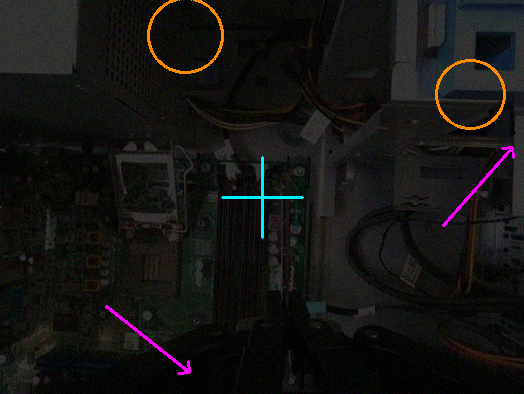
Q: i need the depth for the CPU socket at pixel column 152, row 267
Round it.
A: 25 centimeters.
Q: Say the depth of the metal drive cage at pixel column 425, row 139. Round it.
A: That's 15 centimeters.
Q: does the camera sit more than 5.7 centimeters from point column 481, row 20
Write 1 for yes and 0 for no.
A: 1
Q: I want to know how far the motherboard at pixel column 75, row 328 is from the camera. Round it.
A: Roughly 25 centimeters from the viewpoint.
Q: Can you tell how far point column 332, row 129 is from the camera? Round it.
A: Depth: 24 centimeters.
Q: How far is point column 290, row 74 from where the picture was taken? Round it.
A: 26 centimeters from the camera.
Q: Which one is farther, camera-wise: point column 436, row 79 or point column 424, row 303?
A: Point column 424, row 303 is more distant.
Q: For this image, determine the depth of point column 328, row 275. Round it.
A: About 26 centimeters from the camera.
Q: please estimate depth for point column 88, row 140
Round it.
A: I'd say 24 centimeters.
